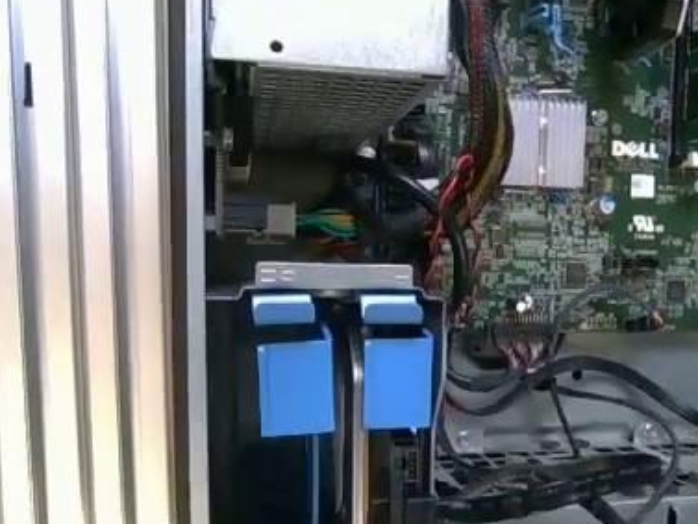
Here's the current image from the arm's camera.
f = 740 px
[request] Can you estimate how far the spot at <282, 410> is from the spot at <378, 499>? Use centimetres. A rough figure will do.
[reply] approximately 4 centimetres
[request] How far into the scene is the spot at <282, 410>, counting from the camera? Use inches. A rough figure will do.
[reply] approximately 8 inches
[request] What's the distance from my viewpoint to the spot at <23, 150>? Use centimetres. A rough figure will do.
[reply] approximately 35 centimetres
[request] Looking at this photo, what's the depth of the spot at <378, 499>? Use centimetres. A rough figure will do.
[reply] approximately 21 centimetres
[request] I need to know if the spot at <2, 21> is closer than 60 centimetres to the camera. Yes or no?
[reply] yes
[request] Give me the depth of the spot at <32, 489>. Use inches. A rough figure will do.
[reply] approximately 14 inches
